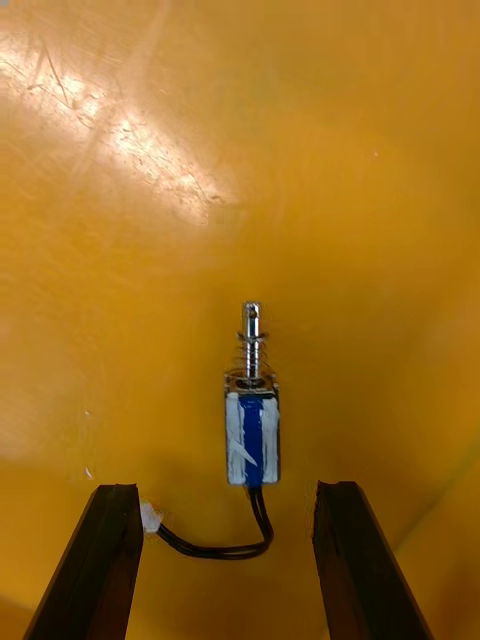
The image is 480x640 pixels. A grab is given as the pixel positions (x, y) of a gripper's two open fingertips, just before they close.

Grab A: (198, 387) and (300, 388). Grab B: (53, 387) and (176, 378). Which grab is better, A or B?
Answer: A

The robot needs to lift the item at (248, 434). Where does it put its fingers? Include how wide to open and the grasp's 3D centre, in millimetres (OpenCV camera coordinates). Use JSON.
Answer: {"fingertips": [[189, 426], [309, 422]], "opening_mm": 38, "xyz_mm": [6, 36, 123]}

